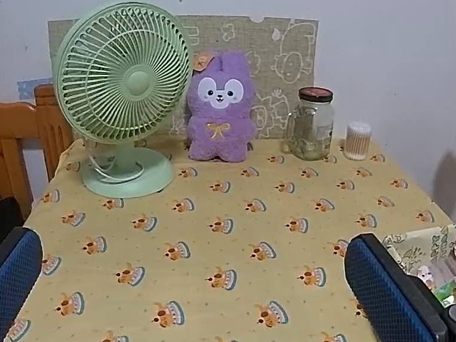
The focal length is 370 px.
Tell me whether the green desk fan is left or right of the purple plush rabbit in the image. Left
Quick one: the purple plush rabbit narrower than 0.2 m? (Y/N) Y
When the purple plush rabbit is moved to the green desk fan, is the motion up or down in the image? Up
